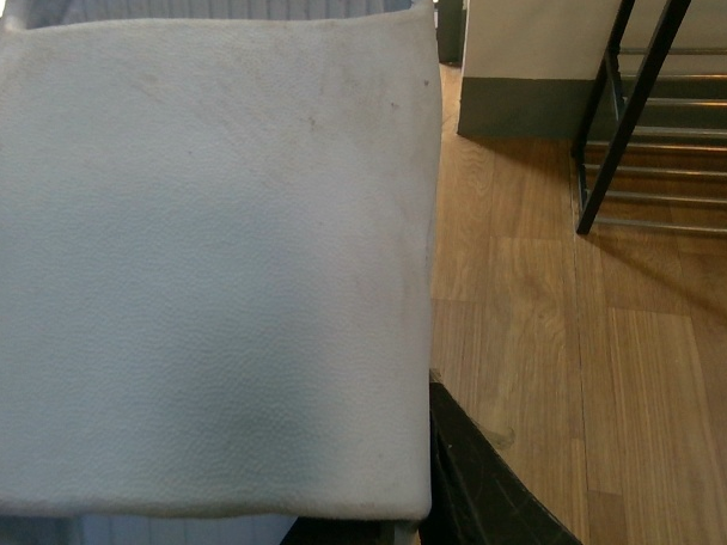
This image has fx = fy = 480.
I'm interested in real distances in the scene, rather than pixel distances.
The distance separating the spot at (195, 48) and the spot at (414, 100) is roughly 3.3 cm.
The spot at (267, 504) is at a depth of 5.9 cm.
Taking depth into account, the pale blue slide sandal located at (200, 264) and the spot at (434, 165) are 4.1 cm apart.
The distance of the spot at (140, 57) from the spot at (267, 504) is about 6.4 cm.
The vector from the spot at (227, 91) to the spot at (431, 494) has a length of 6.4 cm.
